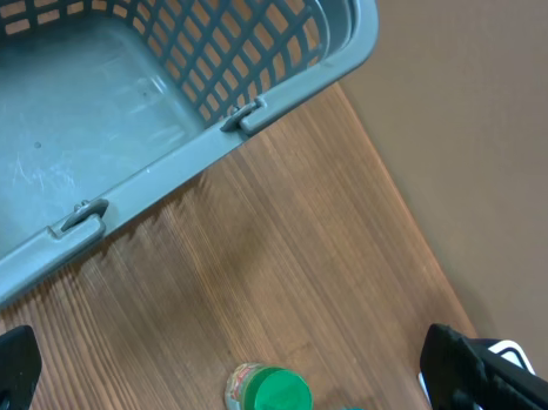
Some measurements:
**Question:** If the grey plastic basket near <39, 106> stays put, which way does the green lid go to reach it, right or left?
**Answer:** left

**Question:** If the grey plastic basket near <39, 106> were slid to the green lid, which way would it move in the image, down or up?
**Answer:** down

